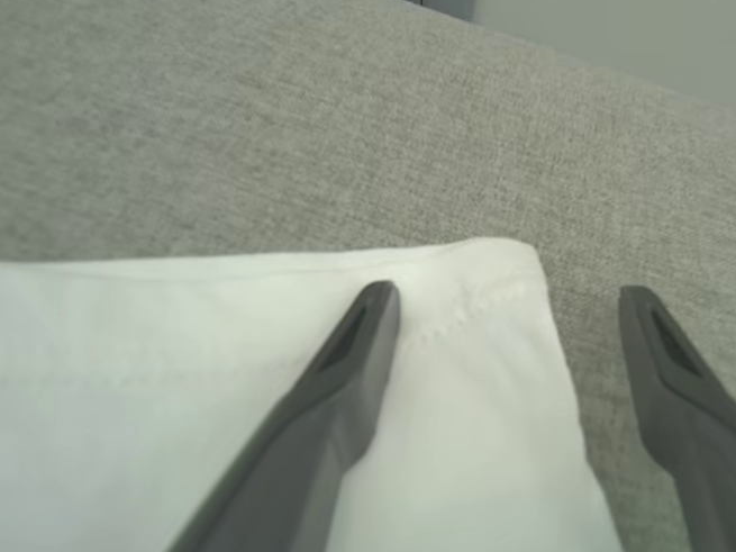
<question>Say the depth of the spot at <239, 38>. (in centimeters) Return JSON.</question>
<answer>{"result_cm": 14.8}</answer>
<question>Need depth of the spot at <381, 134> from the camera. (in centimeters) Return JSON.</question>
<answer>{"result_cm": 13.2}</answer>
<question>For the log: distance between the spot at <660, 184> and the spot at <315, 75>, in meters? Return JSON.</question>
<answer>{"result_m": 0.090}</answer>
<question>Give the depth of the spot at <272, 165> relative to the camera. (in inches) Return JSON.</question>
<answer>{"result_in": 5.0}</answer>
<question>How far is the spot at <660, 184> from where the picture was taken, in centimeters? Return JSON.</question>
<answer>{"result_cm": 12.4}</answer>
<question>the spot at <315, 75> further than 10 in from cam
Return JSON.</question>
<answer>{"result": false}</answer>
